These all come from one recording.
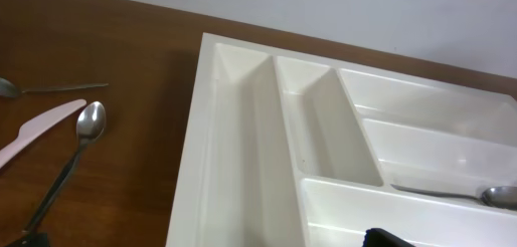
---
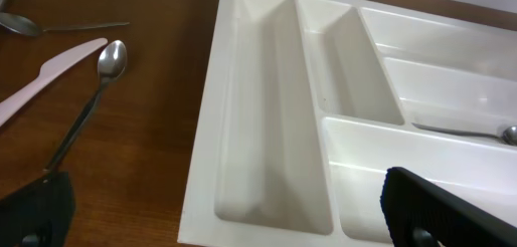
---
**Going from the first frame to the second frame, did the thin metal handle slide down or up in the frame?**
Up.

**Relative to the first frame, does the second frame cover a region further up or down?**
Down.

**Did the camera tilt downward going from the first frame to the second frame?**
Yes.

